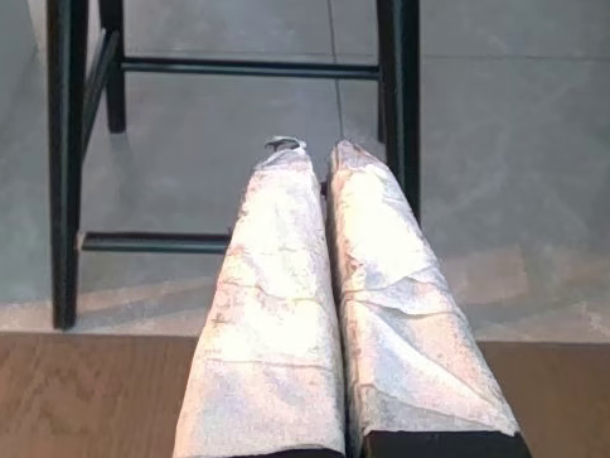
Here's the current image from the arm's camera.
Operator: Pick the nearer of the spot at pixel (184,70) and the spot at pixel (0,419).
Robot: the spot at pixel (0,419)
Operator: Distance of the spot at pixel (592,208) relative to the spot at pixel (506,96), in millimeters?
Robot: 268mm
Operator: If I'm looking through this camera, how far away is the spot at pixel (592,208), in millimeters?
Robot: 1146mm
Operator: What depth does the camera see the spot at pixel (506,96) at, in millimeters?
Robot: 1327mm
